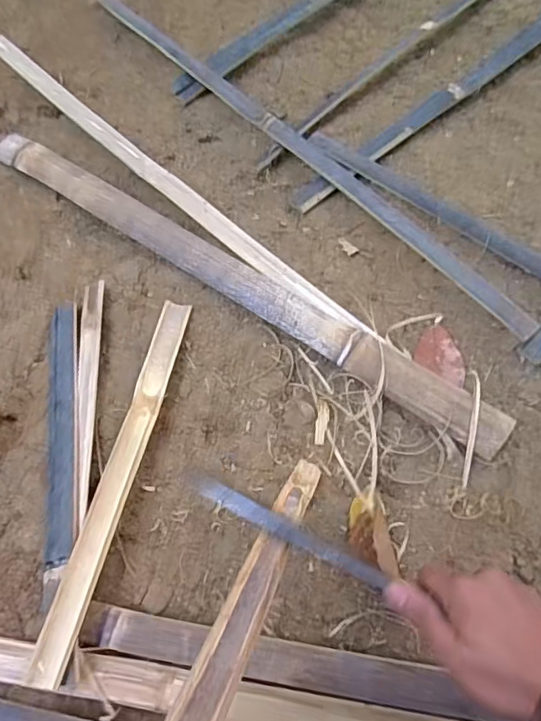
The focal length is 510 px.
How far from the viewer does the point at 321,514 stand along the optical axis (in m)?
0.520

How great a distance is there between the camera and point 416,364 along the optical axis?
1.843 feet

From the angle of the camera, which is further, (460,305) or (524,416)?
(460,305)

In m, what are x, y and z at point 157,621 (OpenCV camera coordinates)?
(-0.105, 0.243, 0.470)

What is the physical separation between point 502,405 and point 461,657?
0.959 ft

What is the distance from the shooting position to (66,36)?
0.871 metres

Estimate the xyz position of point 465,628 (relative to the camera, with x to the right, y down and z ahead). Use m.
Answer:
(0.133, 0.182, 0.351)

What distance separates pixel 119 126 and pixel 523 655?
796mm

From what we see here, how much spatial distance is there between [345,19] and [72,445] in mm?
820

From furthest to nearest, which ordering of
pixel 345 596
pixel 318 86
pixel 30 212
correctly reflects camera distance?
pixel 318 86 > pixel 30 212 > pixel 345 596

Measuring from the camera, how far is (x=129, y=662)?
45.8 cm

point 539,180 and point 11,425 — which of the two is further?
point 539,180

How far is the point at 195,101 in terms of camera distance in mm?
783

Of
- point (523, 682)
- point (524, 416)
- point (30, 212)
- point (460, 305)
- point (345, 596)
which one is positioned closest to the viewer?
point (523, 682)

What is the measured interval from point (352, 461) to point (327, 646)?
175mm

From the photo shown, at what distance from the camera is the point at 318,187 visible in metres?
0.694

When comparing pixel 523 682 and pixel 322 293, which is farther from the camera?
pixel 322 293

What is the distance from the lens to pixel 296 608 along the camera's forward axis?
48.0 centimetres

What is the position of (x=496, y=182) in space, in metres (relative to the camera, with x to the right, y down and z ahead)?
(0.304, -0.239, 0.701)

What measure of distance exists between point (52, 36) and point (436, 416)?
88.3 centimetres

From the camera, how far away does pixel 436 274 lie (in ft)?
2.089

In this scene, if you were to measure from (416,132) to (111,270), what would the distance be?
1.515 feet

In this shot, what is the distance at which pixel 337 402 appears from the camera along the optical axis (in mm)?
562
